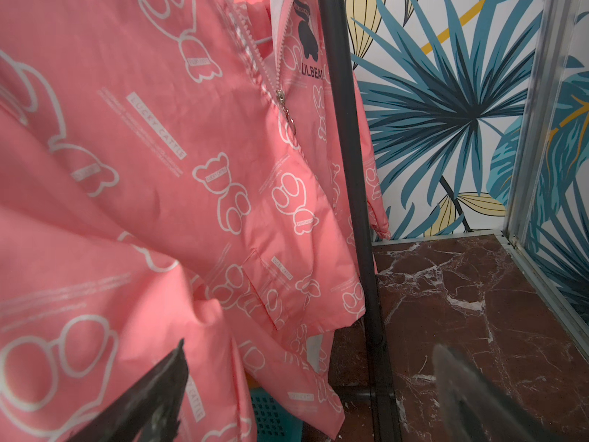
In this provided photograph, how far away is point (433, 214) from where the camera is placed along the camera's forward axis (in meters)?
0.642

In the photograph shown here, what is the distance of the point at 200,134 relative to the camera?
188 millimetres

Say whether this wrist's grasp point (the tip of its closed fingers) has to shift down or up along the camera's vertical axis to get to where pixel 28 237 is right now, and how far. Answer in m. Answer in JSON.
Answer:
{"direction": "up", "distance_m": 0.043}

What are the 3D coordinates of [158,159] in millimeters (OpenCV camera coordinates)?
(-89, -38, 169)

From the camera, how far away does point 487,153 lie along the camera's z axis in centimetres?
54.1

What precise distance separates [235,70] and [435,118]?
49.3 cm

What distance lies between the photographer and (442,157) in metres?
0.568

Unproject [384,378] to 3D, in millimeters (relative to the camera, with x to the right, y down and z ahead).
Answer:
(142, 228, 383)

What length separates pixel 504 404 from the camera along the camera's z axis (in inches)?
2.48

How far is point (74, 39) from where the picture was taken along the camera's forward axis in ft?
0.452

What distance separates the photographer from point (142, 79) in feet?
0.531

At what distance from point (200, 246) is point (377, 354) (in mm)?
364

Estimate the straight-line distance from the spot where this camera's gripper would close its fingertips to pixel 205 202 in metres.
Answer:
0.137

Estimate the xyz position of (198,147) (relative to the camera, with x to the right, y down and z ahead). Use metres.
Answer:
(-0.071, -0.051, 0.188)

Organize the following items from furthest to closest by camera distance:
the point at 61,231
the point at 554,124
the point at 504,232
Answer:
the point at 504,232
the point at 554,124
the point at 61,231

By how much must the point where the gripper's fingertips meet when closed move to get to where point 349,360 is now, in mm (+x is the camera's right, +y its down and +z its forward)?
(97, 192, 363)

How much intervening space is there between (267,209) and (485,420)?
20.3cm

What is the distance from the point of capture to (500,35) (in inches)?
17.06

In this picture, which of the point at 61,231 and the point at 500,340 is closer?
the point at 61,231

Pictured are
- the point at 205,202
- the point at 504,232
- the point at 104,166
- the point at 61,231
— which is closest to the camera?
the point at 61,231

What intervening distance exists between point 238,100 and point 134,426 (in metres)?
0.204

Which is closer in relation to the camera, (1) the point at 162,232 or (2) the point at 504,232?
(1) the point at 162,232

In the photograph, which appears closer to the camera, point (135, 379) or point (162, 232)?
point (135, 379)

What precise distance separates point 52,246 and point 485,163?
28.29 inches

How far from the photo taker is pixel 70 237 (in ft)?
0.393

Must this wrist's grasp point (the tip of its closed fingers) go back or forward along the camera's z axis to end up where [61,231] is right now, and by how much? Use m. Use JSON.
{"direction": "forward", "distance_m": 0.022}

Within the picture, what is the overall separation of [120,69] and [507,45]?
624 mm
